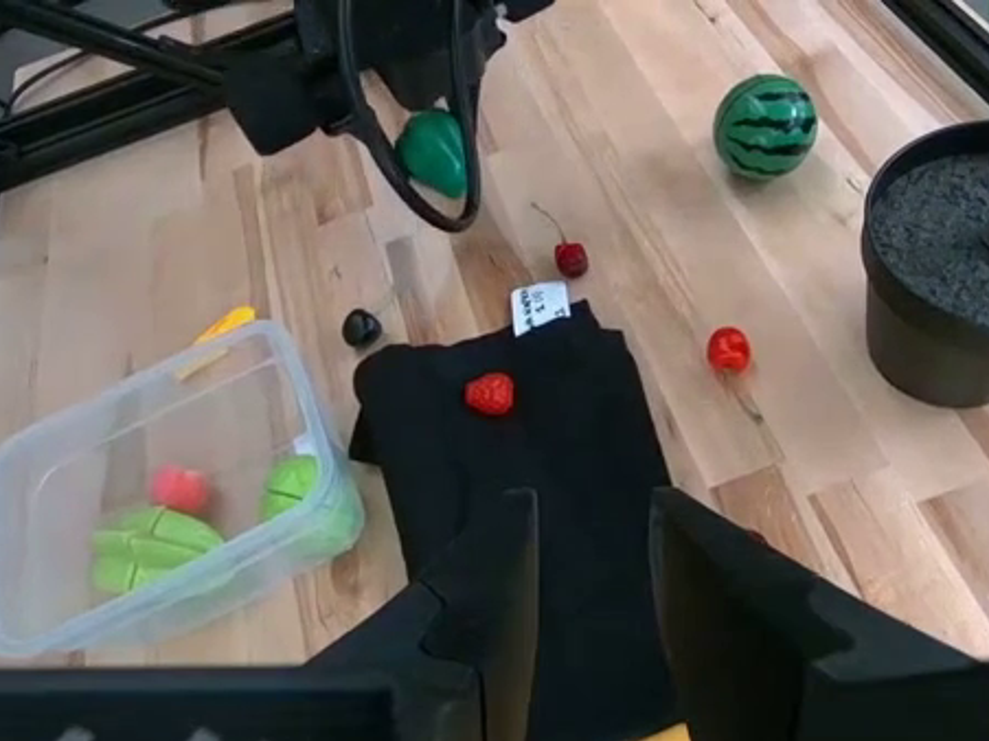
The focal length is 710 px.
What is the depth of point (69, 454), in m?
0.38
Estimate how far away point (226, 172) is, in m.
0.57
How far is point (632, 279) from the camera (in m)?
0.45
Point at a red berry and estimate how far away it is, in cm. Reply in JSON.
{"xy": [729, 347], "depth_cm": 39.0}
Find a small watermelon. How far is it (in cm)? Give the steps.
Position in the image: (768, 121)
Opposite edges: (729, 92), (799, 162)
Span in the image = sqrt((799 - 729)^2 + (162 - 92)^2) = 99 px
True span: about 6.0 cm
Depth = focal length * true span / span in the image = 710 * 6.0 / 99 = 43.0 cm
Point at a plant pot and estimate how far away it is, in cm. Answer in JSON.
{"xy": [957, 362], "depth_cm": 32.2}
